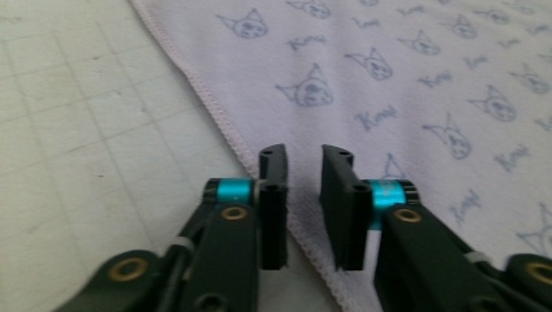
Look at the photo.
### If I drew a straight line from the cloth near <405, 85> to pixel <341, 219>, how long would it be (inches)? Leave out the unit.
4.9

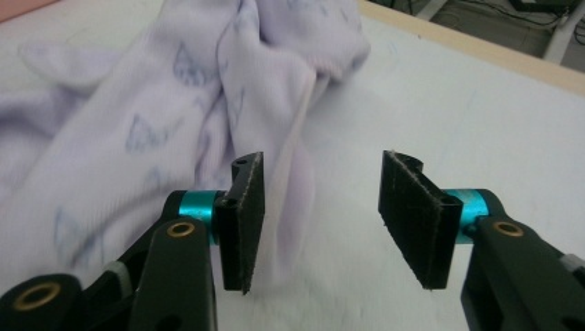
### If I drew a straight line from pixel <489, 207> to pixel <491, 116>, how long would it be (inches)? Leave out the unit.
7.8

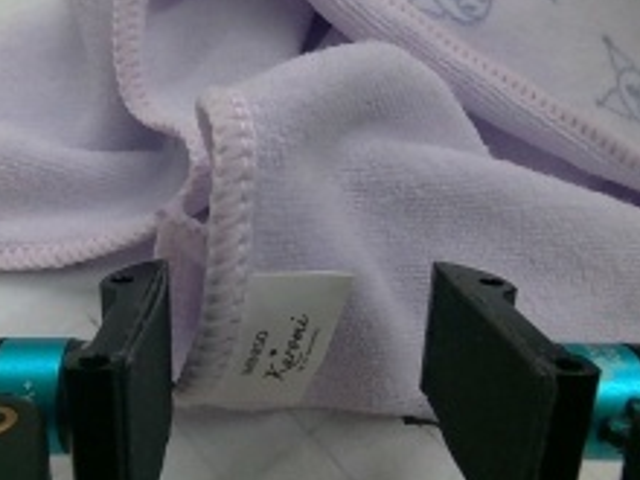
### If I drew a straight line from pixel <432, 237> to pixel <21, 292>, how long would it be (inches)? Leave out the unit.
3.4

